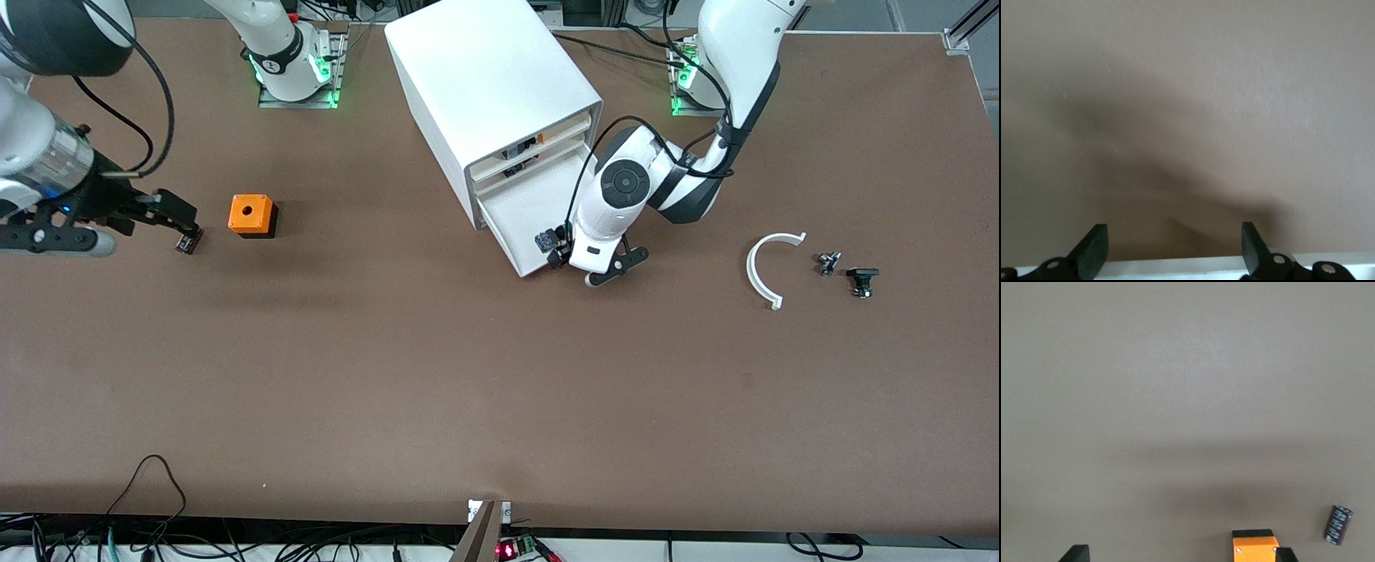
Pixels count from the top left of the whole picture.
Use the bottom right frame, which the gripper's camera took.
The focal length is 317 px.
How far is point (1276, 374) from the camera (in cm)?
52.5
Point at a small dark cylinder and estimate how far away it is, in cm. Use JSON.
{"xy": [1339, 525], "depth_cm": 53.4}
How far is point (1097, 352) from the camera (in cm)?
52.5
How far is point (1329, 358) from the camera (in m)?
0.520
